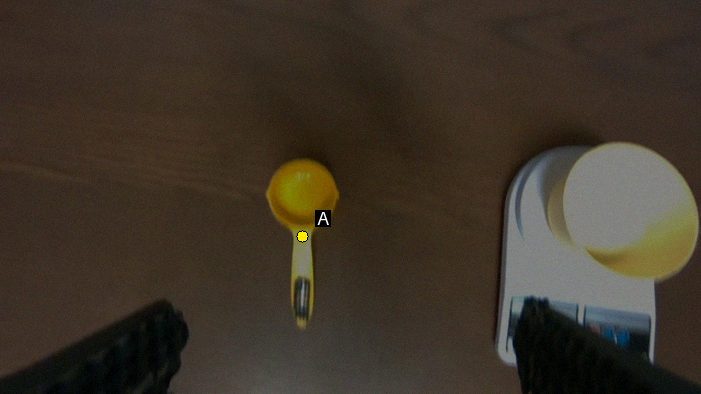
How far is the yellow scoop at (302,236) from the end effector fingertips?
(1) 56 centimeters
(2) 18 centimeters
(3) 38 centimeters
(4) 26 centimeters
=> 4
